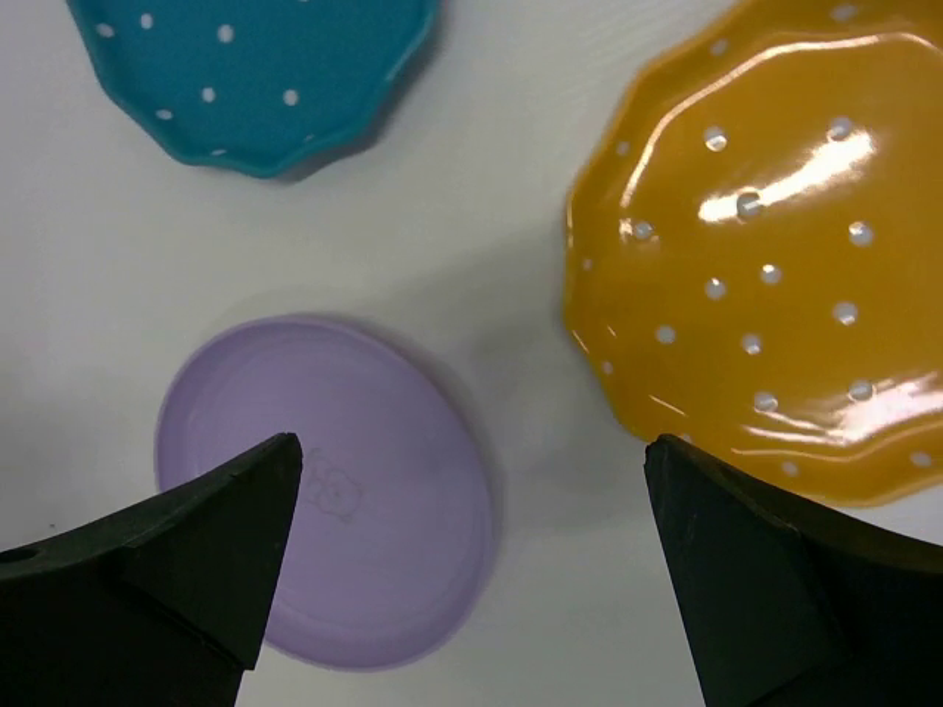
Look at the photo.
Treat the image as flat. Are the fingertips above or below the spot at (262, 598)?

above

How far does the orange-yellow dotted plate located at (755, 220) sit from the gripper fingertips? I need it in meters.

0.156 m

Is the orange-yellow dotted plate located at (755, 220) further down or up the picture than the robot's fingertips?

up

